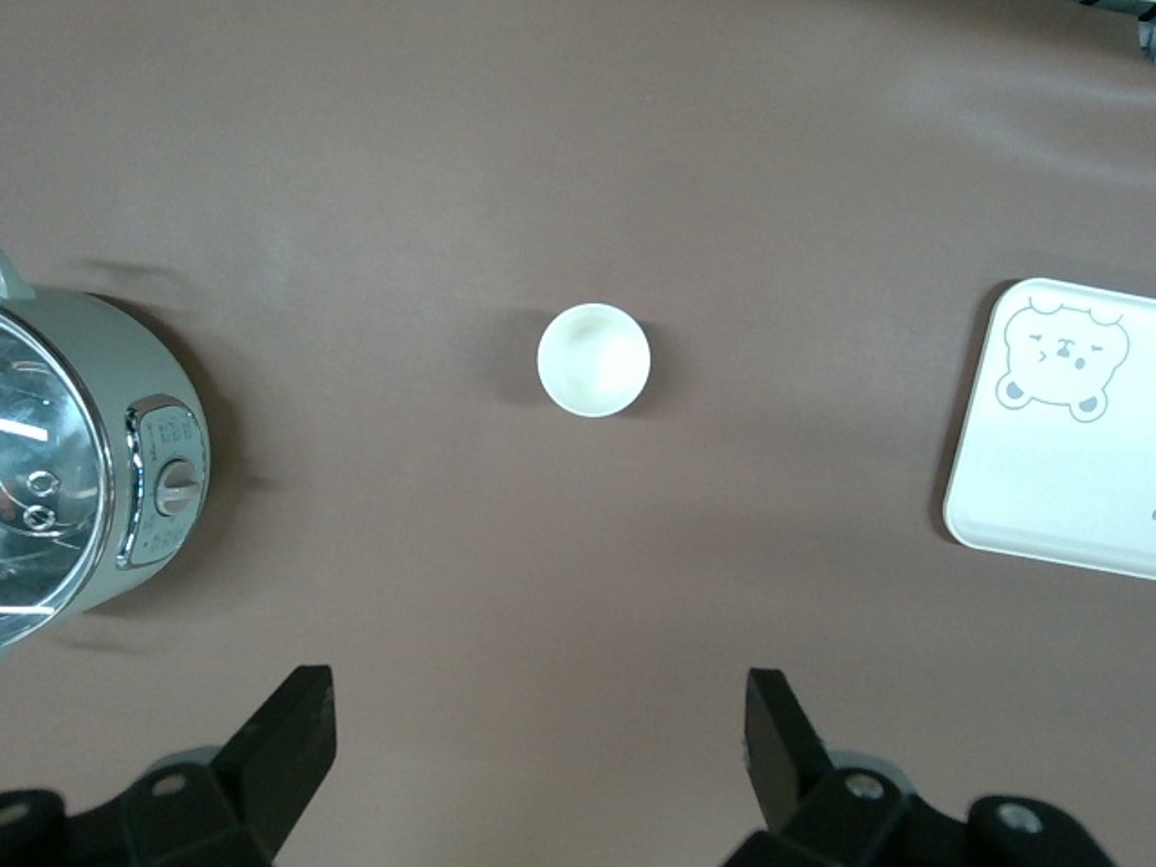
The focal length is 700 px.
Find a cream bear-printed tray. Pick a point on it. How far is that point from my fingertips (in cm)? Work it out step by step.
Where the fingertips would meet: at (539, 706), depth ≈ 16.4 cm
Cream bear-printed tray: at (1053, 474), depth ≈ 57.1 cm
Ahead = object depth - fingertip depth = 57.1 - 16.4 = 40.7 cm
Right of the fingertips ≈ 39.7 cm
Down from the fingertips ≈ -3.5 cm
Total distance = √(ahead² + right² + down²) = √(40.7² + 39.7² + (-3.5)²) = 57.0 cm
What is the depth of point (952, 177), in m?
0.545
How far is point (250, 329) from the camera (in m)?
0.559
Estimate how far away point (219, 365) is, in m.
0.562
